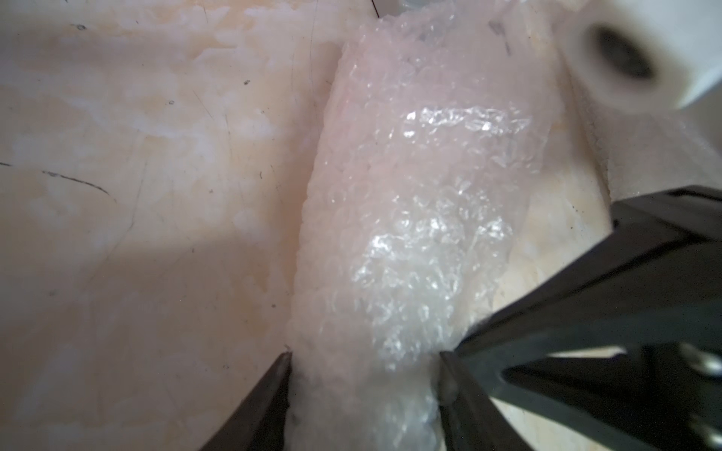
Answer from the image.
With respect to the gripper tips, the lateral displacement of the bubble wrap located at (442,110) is 2.9 centimeters right.
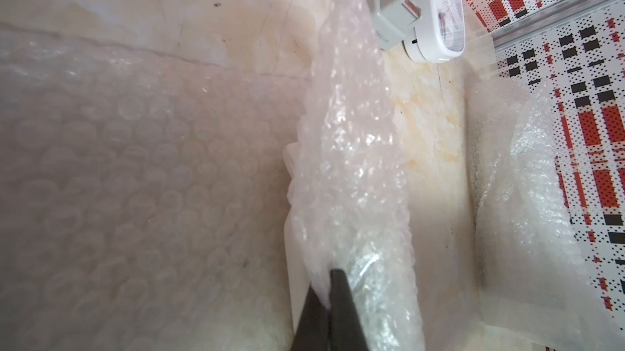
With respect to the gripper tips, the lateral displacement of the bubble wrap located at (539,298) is 22.6 centimeters right.
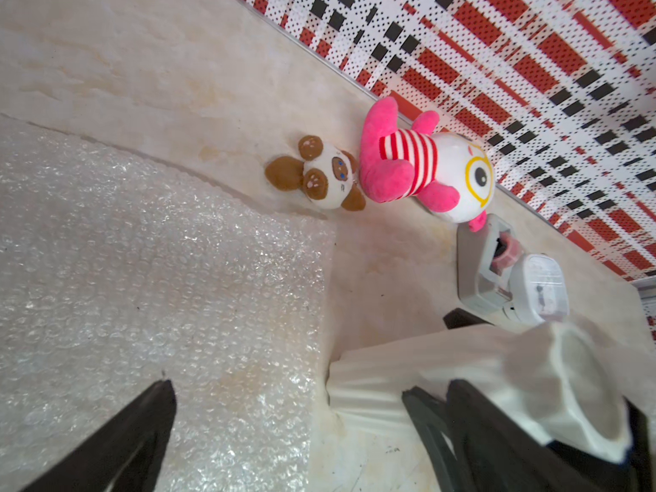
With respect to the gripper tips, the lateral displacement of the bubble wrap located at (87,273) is 16.6 centimeters left.
